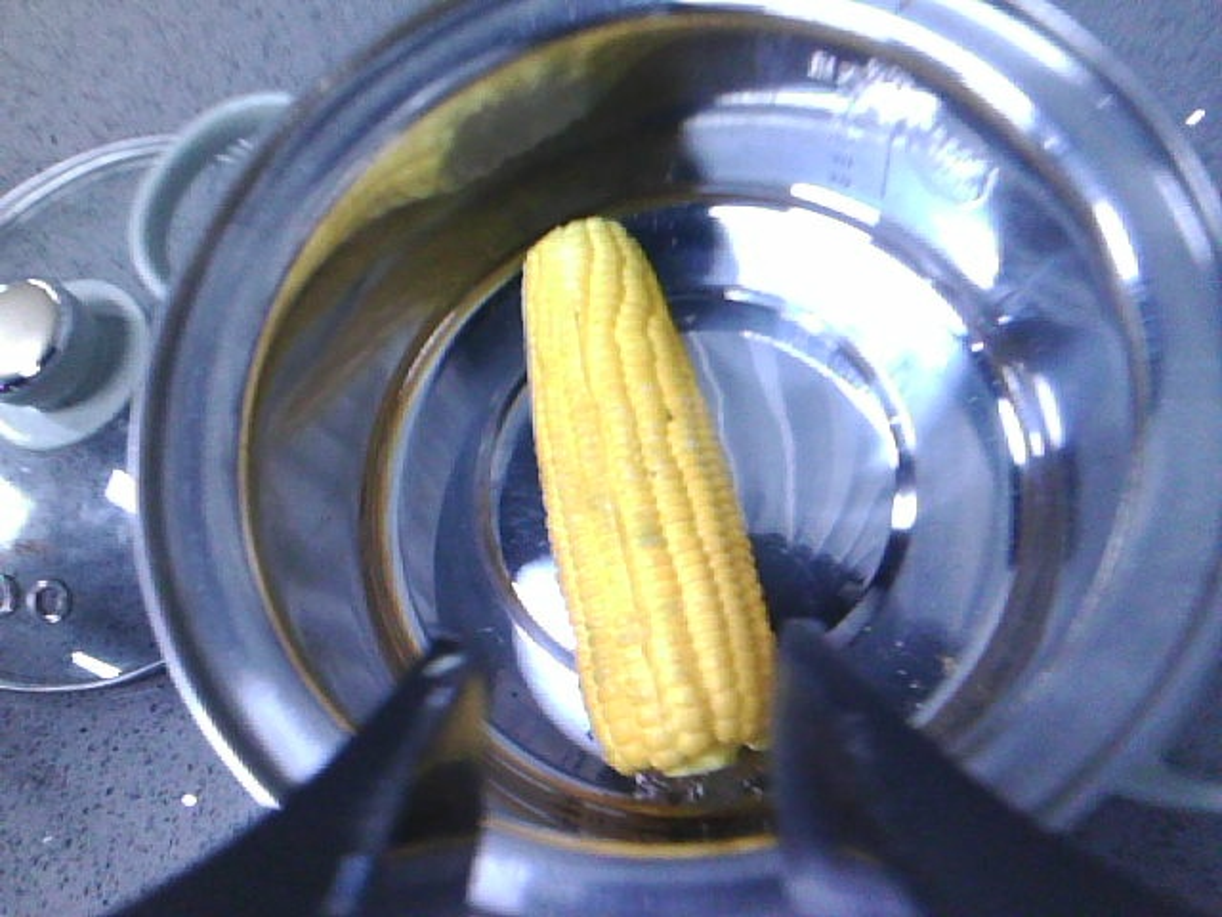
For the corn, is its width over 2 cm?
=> Yes.
